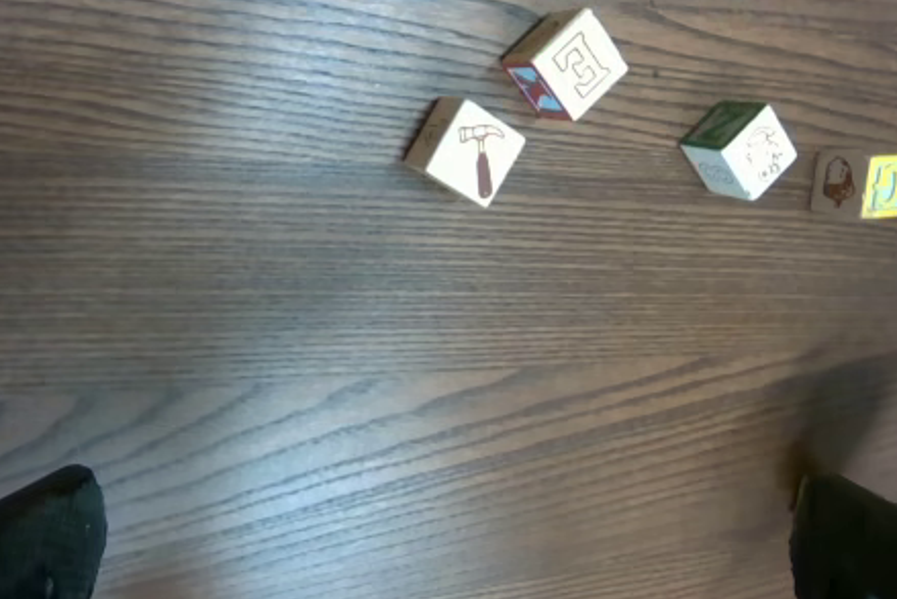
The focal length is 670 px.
To find the pale block near (738, 148) in the image after spotting the lowest block near (466, 146), should I look left or right?
right
Reading the objects left to right like words in a sentence, does the pale block near (738, 148) come after or before the lowest block near (466, 146)?
after
